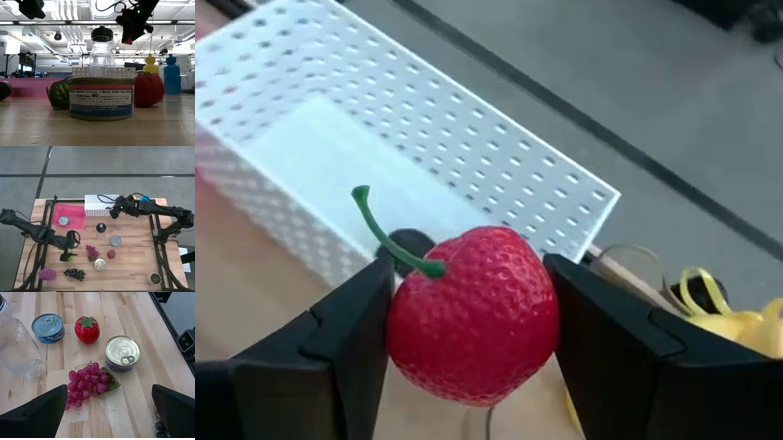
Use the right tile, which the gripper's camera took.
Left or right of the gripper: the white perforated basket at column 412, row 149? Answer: left
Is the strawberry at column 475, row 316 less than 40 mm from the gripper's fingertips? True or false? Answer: true
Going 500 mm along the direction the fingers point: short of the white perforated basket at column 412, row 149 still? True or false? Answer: false
